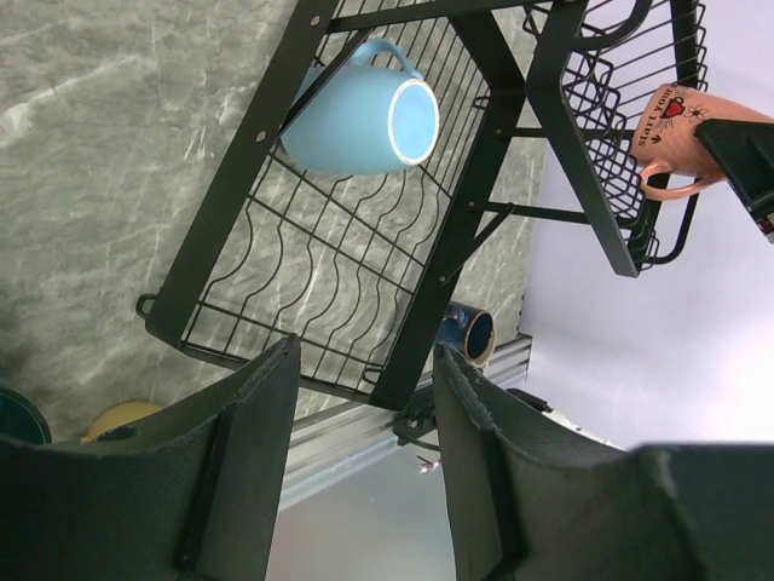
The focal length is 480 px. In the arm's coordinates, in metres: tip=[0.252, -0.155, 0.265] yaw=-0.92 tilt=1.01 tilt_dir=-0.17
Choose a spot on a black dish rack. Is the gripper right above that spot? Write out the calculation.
Black dish rack: at (283, 235)
Going straight down, the gripper lands at: (86, 251)
Gap right in the picture ≈ 0.156 m
Gap up in the picture ≈ -0.005 m (measured in the arm's xy plane; from this camera angle, the point appears above the landing spot)
Picture right, in the arm's axes = (cos(yaw), sin(yaw)) = (cos(-0.92), sin(-0.92)) = (0.606, -0.796)
Picture up, in the arm's axes = (-sin(yaw), cos(yaw)) = (0.796, 0.606)
Move = gap right × picture right + gap up × picture up = 0.156 × (0.606, -0.796) + (-0.005) × (0.796, 0.606) = (0.091, -0.127) m
Goal = tip + move = (0.252, -0.155) + (0.091, -0.127) = (0.343, -0.282) m
Distance to move = √(0.091² + (-0.127)²) = 0.156 m
Lined up (within 0.02 m)? 0.156 ≥ 0.02, so no
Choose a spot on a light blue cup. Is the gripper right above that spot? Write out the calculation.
Light blue cup: at (369, 124)
Going straight down, the gripper lands at: (86, 251)
Gap right in the picture ≈ 0.147 m
Gap up in the picture ≈ 0.083 m
Picture right, in the arm's axes = (cos(yaw), sin(yaw)) = (cos(-0.92), sin(-0.92)) = (0.606, -0.796)
Picture up, in the arm's axes = (-sin(yaw), cos(yaw)) = (0.796, 0.606)
Move = gap right × picture right + gap up × picture up = 0.147 × (0.606, -0.796) + 0.083 × (0.796, 0.606) = (0.155, -0.067) m
Goal = tip + move = (0.252, -0.155) + (0.155, -0.067) = (0.407, -0.222) m
Distance to move = √(0.155² + (-0.067)²) = 0.169 m
Lined up (within 0.02 m)? 0.169 ≥ 0.02, so no
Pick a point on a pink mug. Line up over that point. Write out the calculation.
Pink mug: at (665, 145)
Going straight down, the gripper lands at: (86, 251)
Gap right in the picture ≈ 0.343 m
Gap up in the picture ≈ 0.074 m
Picture right, in the arm's axes = (cos(yaw), sin(yaw)) = (cos(-0.92), sin(-0.92)) = (0.606, -0.796)
Picture up, in the arm's axes = (-sin(yaw), cos(yaw)) = (0.796, 0.606)
Move = gap right × picture right + gap up × picture up = 0.343 × (0.606, -0.796) + 0.074 × (0.796, 0.606) = (0.267, -0.228) m
Goal = tip + move = (0.252, -0.155) + (0.267, -0.228) = (0.519, -0.383) m
Distance to move = √(0.267² + (-0.228)²) = 0.351 m
Lined up already (within 0.02 m)? 0.351 ≥ 0.02, so no
